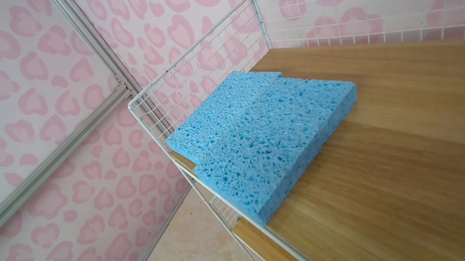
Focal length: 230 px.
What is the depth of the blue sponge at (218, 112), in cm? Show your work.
True size: about 12.0 cm
Endpoints: (180, 154), (257, 72)
Apparent size = sqrt((257 - 180)^2 + (154 - 72)^2) = 112 px
Depth = focal length * true size / apparent size = 230 * 12.0 / 112 = 24.6 cm
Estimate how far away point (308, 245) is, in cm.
12.9
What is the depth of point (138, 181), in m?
0.804
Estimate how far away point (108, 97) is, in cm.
68.2
